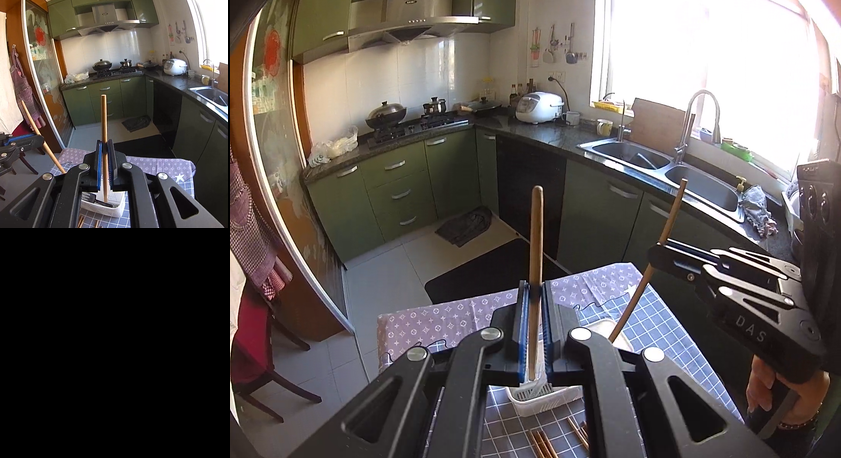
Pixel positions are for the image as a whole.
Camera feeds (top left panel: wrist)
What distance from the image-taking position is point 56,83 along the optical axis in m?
1.488

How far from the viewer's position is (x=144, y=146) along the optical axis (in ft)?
4.620

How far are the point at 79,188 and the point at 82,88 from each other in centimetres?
166.6

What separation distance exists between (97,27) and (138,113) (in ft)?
5.103

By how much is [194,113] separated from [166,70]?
2.740ft

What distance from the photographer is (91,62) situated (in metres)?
1.921

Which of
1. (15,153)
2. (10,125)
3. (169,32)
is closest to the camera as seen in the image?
(15,153)

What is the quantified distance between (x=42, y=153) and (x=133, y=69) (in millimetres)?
1974

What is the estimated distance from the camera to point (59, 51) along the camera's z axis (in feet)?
5.360

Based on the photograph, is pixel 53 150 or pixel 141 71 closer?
pixel 53 150

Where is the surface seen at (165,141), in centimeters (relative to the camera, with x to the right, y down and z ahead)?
(67.9, 34.2, 136.4)

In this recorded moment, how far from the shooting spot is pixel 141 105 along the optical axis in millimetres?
1873

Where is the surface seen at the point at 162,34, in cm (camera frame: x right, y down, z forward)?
(85.5, -132.1, 147.0)

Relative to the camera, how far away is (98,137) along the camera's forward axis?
1715 mm

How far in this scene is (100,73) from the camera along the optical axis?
180.3 centimetres

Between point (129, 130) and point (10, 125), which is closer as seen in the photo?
point (10, 125)

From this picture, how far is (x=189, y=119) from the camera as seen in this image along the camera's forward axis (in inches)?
31.36
